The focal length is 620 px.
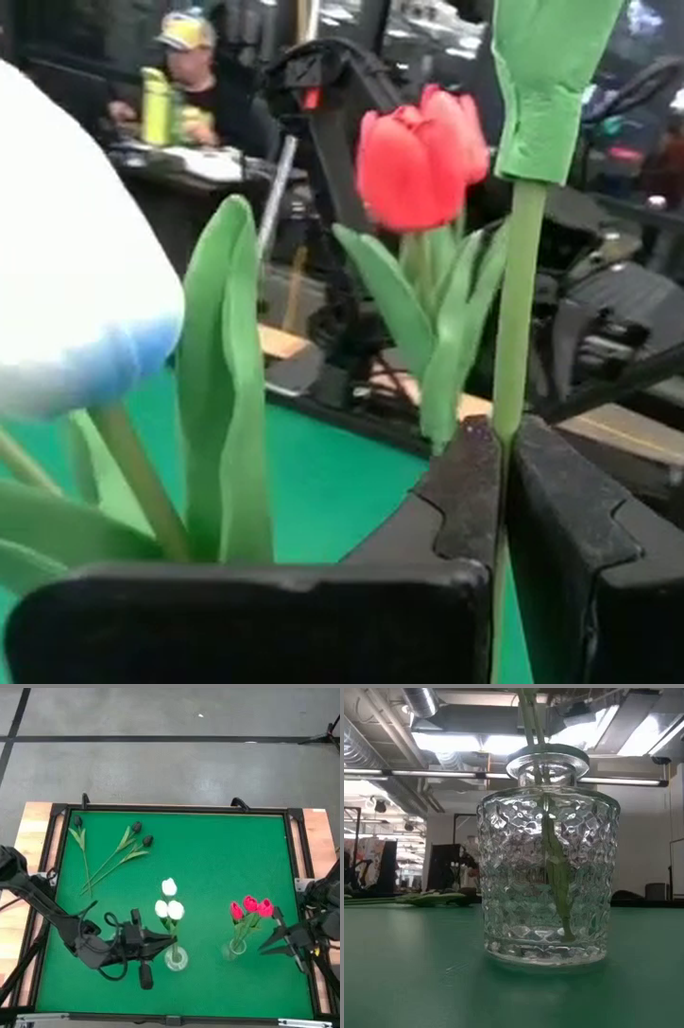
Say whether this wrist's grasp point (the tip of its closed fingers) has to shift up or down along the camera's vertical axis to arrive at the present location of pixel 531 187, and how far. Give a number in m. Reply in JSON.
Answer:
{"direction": "up", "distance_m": 0.045}

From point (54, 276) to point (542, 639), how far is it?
0.254 ft

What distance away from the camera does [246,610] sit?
3.6 centimetres

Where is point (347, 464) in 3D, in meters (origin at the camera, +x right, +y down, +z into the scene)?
(0.006, 0.118, 0.600)

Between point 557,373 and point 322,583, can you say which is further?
point 557,373

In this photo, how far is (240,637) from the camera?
0.037 m

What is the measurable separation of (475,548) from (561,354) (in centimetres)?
33.9

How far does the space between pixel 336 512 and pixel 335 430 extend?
13.0 centimetres

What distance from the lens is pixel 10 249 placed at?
8.5 cm

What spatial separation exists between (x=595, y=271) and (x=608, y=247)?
0.061 ft

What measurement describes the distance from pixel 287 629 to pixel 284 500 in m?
0.515

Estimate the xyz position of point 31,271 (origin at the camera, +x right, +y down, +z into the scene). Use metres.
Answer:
(-0.040, -0.009, 0.086)

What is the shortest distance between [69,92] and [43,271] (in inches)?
97.96

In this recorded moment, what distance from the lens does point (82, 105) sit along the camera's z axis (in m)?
2.256

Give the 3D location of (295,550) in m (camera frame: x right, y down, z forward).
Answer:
(-0.034, 0.161, 0.484)

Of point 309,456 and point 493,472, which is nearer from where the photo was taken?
point 493,472

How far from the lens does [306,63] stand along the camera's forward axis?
62.3 centimetres

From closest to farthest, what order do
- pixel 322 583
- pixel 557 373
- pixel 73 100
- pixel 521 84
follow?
1. pixel 322 583
2. pixel 521 84
3. pixel 557 373
4. pixel 73 100

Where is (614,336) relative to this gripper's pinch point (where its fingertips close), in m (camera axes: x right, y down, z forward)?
(0.163, -0.023, 0.300)

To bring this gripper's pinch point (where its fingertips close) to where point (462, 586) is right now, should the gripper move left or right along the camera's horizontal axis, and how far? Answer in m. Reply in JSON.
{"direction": "left", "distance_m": 0.020}

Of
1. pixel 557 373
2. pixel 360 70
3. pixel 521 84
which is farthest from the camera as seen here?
pixel 360 70

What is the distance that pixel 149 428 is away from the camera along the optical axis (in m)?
0.622

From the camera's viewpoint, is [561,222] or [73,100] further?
[73,100]

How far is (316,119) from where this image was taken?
2.043 feet

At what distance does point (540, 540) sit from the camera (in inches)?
2.86

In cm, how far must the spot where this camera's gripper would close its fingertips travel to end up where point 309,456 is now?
50.5

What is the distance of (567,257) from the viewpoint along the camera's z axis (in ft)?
1.263
